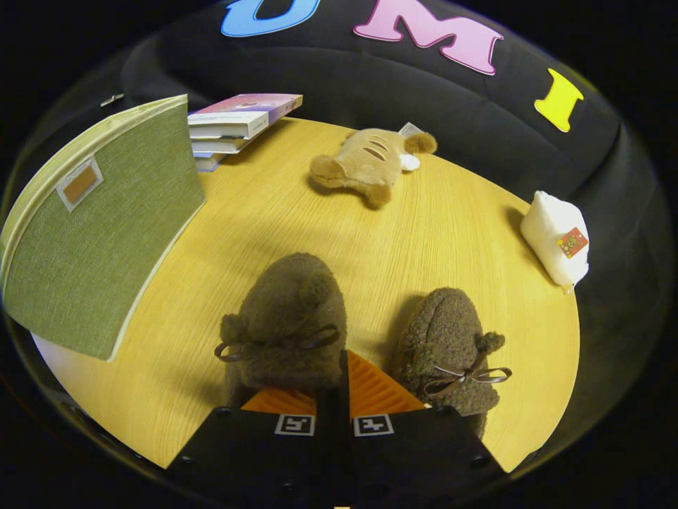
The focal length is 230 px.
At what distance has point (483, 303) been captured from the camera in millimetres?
241

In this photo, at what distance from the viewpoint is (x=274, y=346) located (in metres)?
0.102

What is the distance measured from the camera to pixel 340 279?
0.235 meters

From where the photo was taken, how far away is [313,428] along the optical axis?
2.26 inches

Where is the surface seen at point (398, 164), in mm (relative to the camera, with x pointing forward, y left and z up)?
(316, -89, 156)

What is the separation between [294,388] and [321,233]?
0.666ft

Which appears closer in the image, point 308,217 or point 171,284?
point 171,284

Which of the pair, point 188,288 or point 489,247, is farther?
point 489,247

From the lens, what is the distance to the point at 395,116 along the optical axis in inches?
18.87

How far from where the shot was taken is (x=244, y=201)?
28.3cm

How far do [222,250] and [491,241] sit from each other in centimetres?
38.0

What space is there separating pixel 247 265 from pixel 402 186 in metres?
0.274

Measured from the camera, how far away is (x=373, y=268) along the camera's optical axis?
249mm

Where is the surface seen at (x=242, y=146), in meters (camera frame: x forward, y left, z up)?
(0.300, 0.148, 0.193)

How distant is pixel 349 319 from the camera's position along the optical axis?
20.9cm

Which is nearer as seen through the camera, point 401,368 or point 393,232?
point 401,368

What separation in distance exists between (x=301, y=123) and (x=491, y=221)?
48.7cm

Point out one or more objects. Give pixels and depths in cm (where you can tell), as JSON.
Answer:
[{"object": "white soft packet", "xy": [554, 237]}, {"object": "round wooden table", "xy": [445, 233], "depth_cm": 30.2}, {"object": "tan plush toy", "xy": [367, 166], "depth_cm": 27.5}, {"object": "green fabric storage box", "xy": [99, 233]}]
